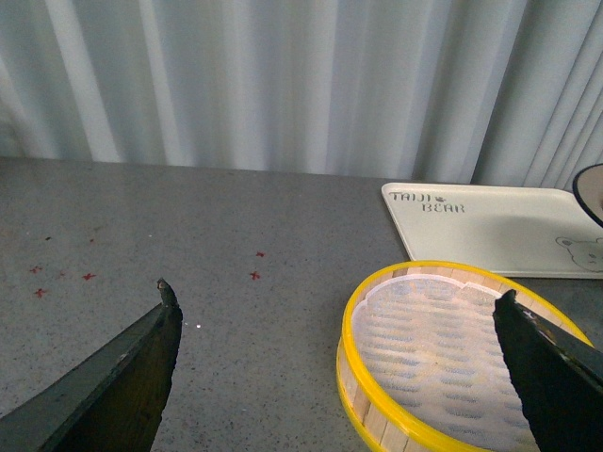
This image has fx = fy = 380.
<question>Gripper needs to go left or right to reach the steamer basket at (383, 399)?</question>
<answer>right</answer>
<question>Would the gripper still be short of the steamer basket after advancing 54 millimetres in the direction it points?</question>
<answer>Yes.</answer>
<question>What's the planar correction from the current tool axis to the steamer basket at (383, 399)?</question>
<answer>Right: 51 millimetres, down: 171 millimetres.</answer>
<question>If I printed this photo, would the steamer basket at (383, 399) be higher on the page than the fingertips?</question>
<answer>No.</answer>
